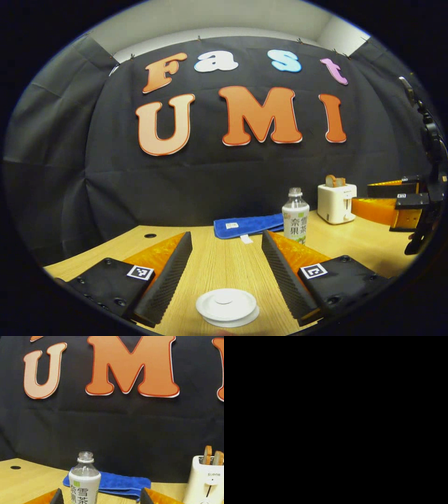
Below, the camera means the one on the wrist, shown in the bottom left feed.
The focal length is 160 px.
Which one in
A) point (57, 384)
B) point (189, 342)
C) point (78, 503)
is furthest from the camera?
point (57, 384)

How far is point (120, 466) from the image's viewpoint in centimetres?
54.3

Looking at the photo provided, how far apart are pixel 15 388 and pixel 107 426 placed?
0.56 m

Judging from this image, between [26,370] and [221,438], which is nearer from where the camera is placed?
[221,438]

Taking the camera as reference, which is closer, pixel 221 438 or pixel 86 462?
pixel 86 462

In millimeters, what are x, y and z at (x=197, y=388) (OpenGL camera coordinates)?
(280, 117, -440)

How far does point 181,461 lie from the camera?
0.47 m

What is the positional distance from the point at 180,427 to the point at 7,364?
3.238 feet

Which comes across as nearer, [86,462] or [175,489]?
[86,462]

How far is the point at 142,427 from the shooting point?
0.51 m

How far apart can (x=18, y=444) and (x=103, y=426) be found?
0.48 m

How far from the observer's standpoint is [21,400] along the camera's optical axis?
2.230 ft

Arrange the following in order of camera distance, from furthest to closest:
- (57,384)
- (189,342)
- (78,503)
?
(57,384)
(189,342)
(78,503)

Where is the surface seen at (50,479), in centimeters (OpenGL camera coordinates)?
(-22.7, -25.1, -50.8)

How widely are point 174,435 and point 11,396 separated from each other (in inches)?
31.65

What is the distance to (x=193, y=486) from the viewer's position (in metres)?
0.30

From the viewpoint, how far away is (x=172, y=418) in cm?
47.3

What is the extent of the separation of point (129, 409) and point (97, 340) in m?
0.35

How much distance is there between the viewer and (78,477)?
218 millimetres

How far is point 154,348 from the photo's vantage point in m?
0.48

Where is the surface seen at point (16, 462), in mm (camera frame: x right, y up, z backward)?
(-474, -241, -638)

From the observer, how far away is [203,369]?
0.43 metres

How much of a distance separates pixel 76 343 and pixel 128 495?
696 millimetres
